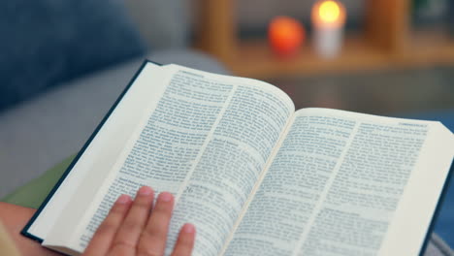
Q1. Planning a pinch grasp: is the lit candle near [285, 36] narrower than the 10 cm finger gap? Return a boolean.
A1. True

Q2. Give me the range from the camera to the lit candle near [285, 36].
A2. 211.5 cm.

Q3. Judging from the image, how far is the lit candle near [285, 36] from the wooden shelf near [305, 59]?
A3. About 8.6 cm.

